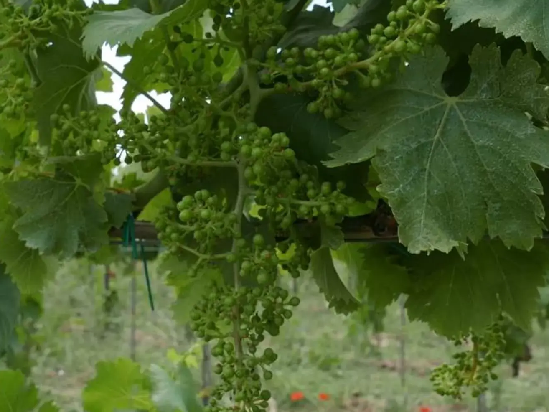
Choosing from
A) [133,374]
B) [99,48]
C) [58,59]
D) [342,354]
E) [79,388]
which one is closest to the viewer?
[99,48]

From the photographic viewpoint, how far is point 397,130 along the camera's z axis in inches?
31.6

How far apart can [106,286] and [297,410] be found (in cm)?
158

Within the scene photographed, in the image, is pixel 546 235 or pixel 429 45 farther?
pixel 546 235

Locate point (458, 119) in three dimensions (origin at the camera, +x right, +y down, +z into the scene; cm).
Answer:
(15, -7, 80)

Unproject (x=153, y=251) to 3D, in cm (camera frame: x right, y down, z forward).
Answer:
(-19, 7, 148)

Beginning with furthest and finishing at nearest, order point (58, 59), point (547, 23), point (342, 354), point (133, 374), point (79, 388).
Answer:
point (342, 354) > point (79, 388) > point (133, 374) > point (58, 59) > point (547, 23)

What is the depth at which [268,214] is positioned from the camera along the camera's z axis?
91 centimetres

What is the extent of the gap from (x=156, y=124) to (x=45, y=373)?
627 cm

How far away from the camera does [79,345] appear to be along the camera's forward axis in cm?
769

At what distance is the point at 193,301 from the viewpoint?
1.32 m

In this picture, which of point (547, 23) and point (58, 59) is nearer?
point (547, 23)

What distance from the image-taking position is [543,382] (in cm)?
727

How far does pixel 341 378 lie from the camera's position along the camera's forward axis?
23.9 feet

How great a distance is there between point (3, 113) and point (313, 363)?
6700 mm

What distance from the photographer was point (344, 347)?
8.12 metres

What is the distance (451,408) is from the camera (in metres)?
6.55

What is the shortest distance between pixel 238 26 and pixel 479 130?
0.26m

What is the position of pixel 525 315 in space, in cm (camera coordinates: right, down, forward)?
(28, 12, 107)

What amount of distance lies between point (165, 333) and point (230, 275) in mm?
6942

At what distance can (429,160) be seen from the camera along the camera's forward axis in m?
0.79

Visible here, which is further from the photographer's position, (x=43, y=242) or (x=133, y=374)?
(x=133, y=374)

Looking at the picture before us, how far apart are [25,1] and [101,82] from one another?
22cm
